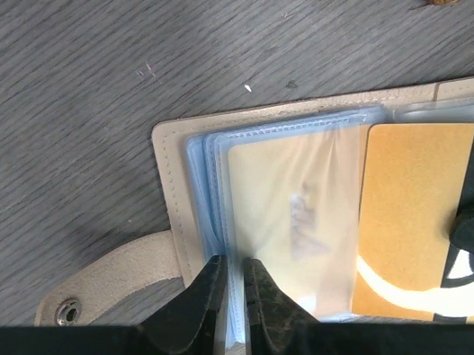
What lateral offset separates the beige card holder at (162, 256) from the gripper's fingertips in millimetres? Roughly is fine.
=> Relative to the jaws, the side-to-side position of the beige card holder is 27 mm to the left.
